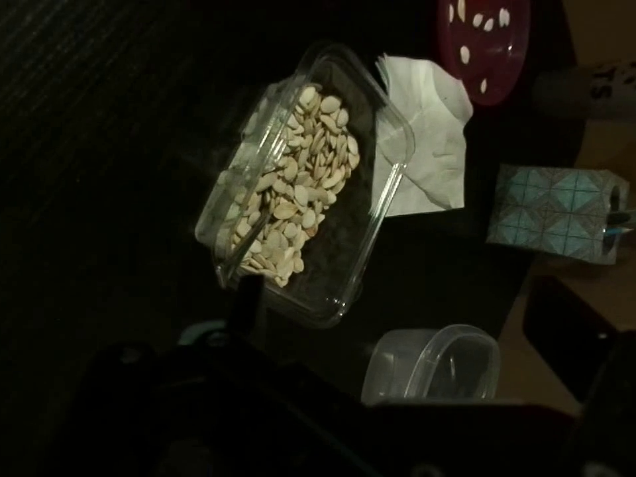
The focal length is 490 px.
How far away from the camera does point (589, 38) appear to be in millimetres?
796

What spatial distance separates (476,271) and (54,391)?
20.64 inches

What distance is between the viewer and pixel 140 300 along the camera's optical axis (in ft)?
1.052

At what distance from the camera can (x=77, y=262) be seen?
0.944ft

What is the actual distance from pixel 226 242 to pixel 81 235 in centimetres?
8.9

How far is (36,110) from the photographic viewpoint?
0.854ft

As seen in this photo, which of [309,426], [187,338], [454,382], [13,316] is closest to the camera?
[309,426]

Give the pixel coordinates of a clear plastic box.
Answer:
[373,232]

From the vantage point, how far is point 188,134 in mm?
326

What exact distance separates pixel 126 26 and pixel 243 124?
0.100 metres

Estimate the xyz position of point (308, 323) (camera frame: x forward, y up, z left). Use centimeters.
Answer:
(34.8, -6.1, 0.7)

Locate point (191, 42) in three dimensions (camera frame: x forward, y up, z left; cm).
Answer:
(31.8, 12.9, 8.4)

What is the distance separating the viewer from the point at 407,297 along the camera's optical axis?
54.9cm

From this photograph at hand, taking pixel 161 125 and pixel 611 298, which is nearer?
pixel 161 125

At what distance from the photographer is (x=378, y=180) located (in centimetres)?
42.1

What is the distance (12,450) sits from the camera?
0.914 ft

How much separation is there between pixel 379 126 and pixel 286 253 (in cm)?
13.8

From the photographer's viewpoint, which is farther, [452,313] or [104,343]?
[452,313]
